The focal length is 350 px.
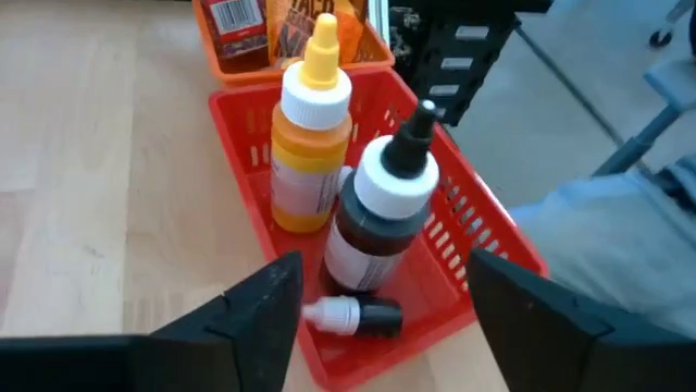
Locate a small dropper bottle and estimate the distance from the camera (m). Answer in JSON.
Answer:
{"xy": [353, 316], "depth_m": 0.159}

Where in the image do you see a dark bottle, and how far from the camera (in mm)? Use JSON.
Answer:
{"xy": [381, 212], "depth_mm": 122}

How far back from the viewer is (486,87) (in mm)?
1808

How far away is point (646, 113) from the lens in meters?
1.95

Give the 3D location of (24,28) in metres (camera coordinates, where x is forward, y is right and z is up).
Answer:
(0.264, -0.246, 0.129)

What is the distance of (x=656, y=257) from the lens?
49.8cm

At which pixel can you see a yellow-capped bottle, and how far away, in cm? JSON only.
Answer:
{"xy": [308, 136], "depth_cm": 14.1}

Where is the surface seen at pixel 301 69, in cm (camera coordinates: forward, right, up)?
(13.2, -1.8, 4.9)

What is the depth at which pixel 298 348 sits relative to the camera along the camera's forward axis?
0.558 ft

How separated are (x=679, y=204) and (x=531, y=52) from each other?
6.270 ft

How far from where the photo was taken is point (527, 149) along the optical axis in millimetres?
1581

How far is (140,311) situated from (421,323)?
0.452 ft

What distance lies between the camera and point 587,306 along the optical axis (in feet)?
0.22

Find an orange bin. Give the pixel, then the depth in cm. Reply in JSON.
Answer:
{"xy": [285, 38], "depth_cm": 22.8}

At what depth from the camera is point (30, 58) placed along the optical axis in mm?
248

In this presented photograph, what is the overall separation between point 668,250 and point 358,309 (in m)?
0.56

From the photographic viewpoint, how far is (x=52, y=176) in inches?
7.86

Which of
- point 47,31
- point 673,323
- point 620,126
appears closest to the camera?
point 47,31

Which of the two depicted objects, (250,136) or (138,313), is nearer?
(138,313)

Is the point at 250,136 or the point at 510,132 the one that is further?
the point at 510,132

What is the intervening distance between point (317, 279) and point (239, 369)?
0.429ft
